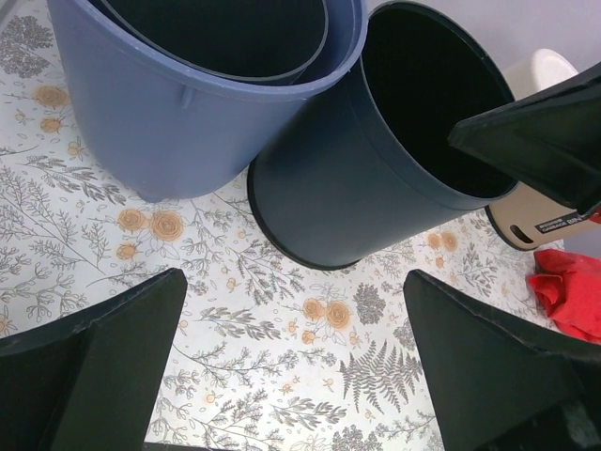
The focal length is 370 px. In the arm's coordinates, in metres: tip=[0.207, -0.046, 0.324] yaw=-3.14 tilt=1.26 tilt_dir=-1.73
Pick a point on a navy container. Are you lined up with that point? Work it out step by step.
Navy container: pixel (363, 173)
Going straight down, the gripper lands at: (173, 330)
Gap right in the picture ≈ 0.116 m
Gap up in the picture ≈ 0.125 m
Picture right, in the arm's axes = (cos(yaw), sin(yaw)) = (cos(-3.14), sin(-3.14)) = (-1.000, -0.002)
Picture up, in the arm's axes = (-sin(yaw), cos(yaw)) = (0.002, -1.000)
Move = gap right * picture right + gap up * picture up = 0.116 * (-1.000, -0.002) + 0.125 * (0.002, -1.000) = (-0.116, -0.125) m
Target = tip + move = (0.207, -0.046) + (-0.116, -0.125) = (0.091, -0.171) m
Distance to move = sqrt((-0.116)^2 + (-0.125)^2) = 0.171 m
Lined up (within 0.02 m)? 0.171 >= 0.02, so no
